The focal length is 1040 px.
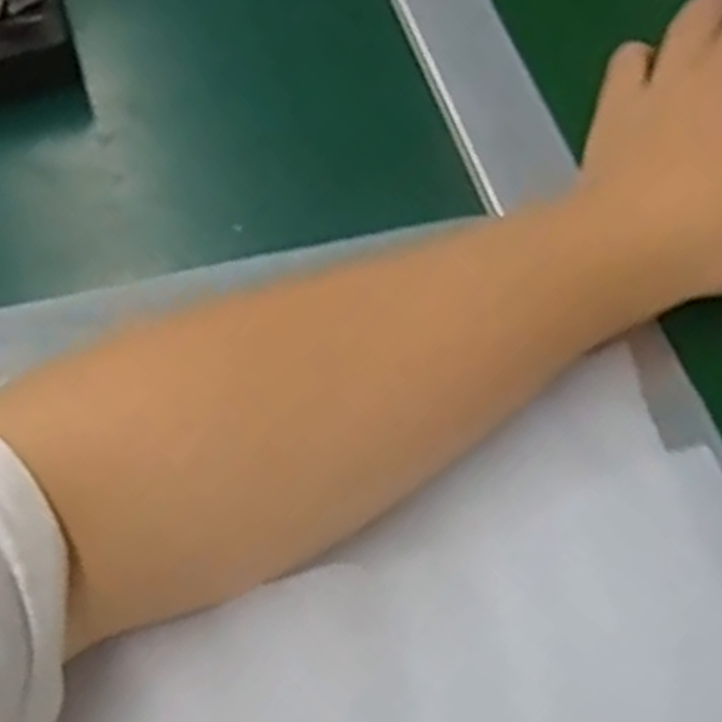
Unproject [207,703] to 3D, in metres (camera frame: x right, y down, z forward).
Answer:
(-0.046, 0.102, 0.305)

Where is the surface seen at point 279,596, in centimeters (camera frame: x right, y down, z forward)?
(-2.5, 7.2, 31.4)

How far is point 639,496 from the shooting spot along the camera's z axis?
1.079 ft

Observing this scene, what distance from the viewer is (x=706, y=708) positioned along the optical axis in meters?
0.29

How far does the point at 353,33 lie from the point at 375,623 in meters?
0.47

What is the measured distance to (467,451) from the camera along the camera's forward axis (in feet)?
1.12

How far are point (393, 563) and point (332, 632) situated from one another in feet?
0.09

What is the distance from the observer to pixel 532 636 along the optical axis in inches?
12.19

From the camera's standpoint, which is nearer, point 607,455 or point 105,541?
point 105,541

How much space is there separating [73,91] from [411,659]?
0.29 meters

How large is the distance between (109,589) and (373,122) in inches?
19.68

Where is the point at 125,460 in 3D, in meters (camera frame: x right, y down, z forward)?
(-0.064, 0.027, 0.282)

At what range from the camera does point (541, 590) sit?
12.45 inches

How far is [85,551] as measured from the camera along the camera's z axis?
280 mm

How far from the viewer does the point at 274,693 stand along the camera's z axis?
0.31 meters

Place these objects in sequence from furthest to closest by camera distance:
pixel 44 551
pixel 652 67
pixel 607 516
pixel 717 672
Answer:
pixel 652 67 > pixel 607 516 > pixel 717 672 > pixel 44 551

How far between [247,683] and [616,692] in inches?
4.29

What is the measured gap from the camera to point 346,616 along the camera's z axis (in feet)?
1.03

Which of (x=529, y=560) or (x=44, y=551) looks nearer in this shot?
(x=44, y=551)

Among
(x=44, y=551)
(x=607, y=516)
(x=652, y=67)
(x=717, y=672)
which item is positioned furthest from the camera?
(x=652, y=67)

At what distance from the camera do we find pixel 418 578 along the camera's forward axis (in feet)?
1.04

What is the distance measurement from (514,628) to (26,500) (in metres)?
0.15

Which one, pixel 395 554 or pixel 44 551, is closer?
pixel 44 551
